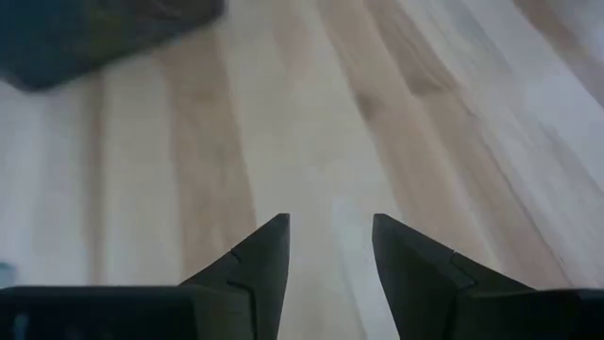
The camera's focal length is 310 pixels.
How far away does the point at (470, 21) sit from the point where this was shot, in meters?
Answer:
0.27
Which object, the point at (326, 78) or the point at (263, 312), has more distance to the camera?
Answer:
point at (326, 78)
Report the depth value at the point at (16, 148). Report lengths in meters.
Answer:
0.21
